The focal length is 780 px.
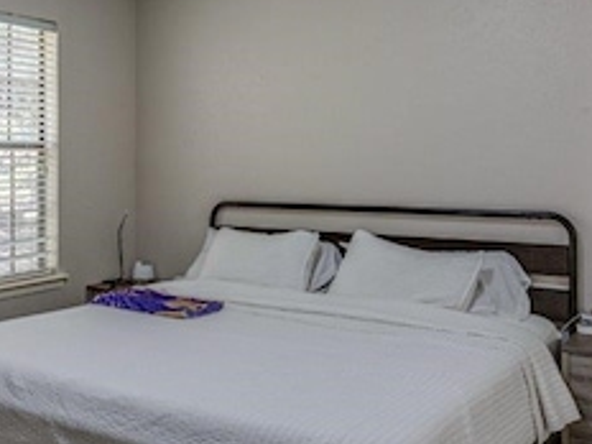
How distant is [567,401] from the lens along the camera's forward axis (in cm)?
324

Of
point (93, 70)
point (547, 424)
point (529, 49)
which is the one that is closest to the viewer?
point (547, 424)

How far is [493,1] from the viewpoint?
12.9 feet

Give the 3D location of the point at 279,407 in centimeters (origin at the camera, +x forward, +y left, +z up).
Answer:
(231, 6, -52)

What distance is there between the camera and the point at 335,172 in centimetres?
443

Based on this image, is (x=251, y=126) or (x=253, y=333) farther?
(x=251, y=126)

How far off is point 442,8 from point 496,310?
4.98 ft

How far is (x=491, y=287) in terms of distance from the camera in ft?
12.4

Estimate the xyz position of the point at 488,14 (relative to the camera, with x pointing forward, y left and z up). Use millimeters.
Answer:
(3957, -929, 1036)

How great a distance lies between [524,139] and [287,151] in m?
1.30

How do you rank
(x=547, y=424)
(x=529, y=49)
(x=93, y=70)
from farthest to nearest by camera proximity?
(x=93, y=70) → (x=529, y=49) → (x=547, y=424)

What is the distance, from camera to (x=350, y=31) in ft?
14.1

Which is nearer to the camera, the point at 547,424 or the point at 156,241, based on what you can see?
the point at 547,424

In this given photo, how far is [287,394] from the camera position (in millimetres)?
2429

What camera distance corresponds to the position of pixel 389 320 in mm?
3468

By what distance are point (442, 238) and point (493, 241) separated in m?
0.25

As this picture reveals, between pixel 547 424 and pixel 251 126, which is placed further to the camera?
pixel 251 126

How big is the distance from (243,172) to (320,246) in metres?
0.75

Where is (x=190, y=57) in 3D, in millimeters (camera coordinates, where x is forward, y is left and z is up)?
(4836, 678, 1046)

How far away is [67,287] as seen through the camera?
4.57 metres

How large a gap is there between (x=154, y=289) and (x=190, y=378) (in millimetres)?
1542

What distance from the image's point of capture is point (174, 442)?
2248 millimetres

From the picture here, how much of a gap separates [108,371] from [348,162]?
2.17m
